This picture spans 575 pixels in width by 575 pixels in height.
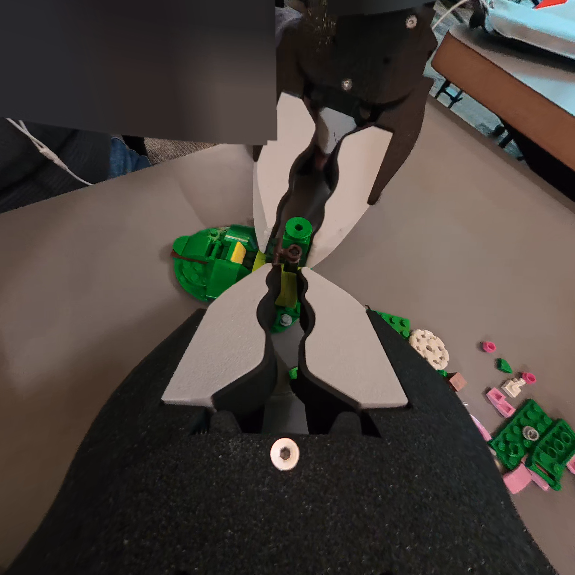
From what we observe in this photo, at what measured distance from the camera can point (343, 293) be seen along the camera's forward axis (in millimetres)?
104

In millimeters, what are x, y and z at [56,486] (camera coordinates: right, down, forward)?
(-111, 96, 116)

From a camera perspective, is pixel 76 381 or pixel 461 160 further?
pixel 461 160

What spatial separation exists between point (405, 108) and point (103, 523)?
0.638 feet

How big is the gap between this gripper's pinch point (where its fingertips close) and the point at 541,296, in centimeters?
22.2

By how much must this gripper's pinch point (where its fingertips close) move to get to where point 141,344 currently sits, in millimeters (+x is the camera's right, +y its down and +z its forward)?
(-90, 45, 5)

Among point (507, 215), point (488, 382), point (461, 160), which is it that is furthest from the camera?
point (461, 160)

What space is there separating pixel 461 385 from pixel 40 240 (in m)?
0.30

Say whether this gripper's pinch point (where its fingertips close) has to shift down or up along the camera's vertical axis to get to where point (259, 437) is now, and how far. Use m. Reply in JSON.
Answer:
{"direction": "down", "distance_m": 0.043}

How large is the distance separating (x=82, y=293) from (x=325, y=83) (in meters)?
0.19

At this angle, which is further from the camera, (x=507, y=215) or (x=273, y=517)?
(x=507, y=215)

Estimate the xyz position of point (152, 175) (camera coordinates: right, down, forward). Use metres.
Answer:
(-0.114, -0.095, 0.204)

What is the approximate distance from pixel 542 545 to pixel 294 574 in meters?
0.19

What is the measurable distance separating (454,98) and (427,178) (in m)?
0.27

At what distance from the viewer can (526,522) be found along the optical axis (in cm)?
13.5

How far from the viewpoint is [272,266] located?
12.1 centimetres

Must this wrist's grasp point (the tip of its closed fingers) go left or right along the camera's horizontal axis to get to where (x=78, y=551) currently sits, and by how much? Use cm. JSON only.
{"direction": "left", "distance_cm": 3.3}

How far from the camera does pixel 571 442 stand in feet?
0.50

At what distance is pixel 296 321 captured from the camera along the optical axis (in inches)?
6.56

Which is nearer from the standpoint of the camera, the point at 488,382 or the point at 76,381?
the point at 76,381

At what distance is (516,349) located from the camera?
0.18 meters

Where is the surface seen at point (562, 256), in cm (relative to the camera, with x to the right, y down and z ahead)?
(25.6, -2.9, 22.5)

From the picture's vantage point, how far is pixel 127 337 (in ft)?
0.49

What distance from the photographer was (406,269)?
0.20m

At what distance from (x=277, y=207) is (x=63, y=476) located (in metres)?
0.18

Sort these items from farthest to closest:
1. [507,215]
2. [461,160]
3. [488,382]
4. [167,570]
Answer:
[461,160] > [507,215] > [488,382] > [167,570]

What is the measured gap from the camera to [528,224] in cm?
23.7
